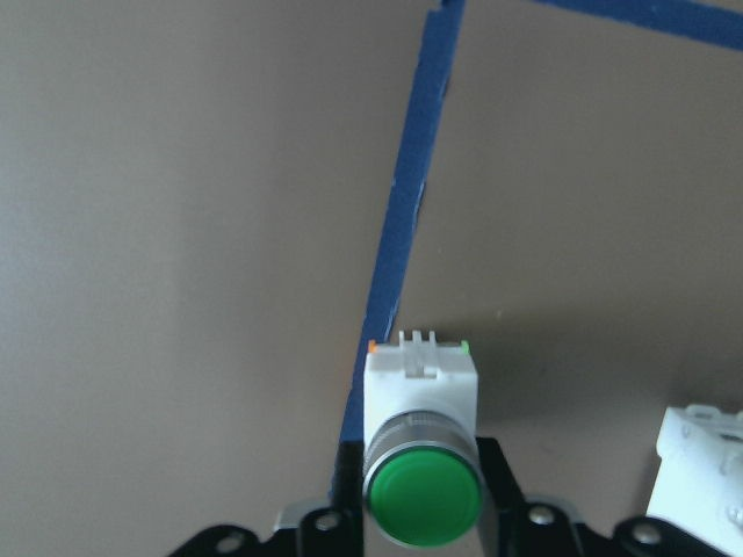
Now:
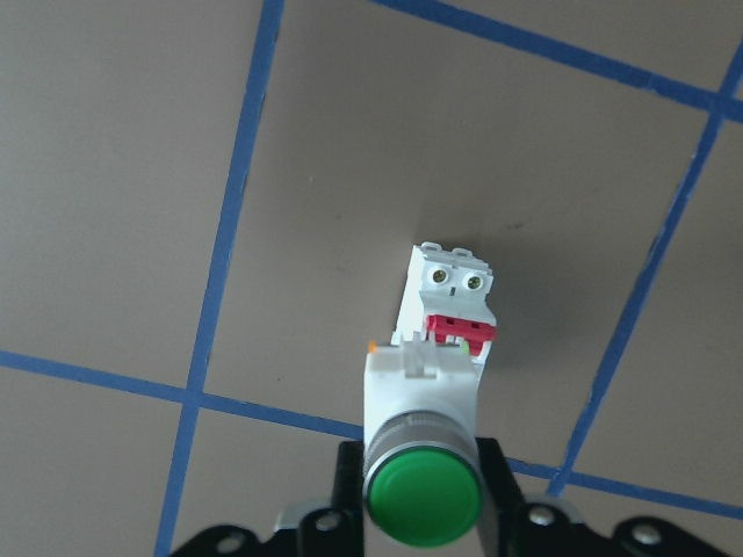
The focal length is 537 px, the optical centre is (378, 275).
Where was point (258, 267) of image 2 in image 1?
hidden
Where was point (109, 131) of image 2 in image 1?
[174, 260]
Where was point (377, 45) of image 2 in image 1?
[619, 91]
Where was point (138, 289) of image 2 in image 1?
[224, 495]
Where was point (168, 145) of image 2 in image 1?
[269, 276]
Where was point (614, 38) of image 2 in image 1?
out of view
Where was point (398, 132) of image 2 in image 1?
[650, 231]
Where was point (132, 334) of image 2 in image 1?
out of view
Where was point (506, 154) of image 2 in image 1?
out of view
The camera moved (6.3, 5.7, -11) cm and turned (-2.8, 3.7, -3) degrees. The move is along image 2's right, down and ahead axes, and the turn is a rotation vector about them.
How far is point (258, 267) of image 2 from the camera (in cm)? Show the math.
Match in image 1: hidden, so can't triangulate
Depth by eye ≈ 29.8 cm
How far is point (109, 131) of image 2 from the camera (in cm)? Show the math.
Match in image 1: (174, 260)
Lens distortion: small
With the camera's turn undone = (174, 260) rotated by (2.8, -3.7, 3) degrees = (134, 221)
Disparity in y = 221 - 131 = 90 px
Pixels from centre = 221 - 275 = -54 px
Depth = (focal length · move down - pixels from centre · move ahead) / disparity = (537 · 5.7 - (-54) · (-11)) / 90 = (3060.9 - 594) / 90 = 2466.9 / 90 = 27.4 cm
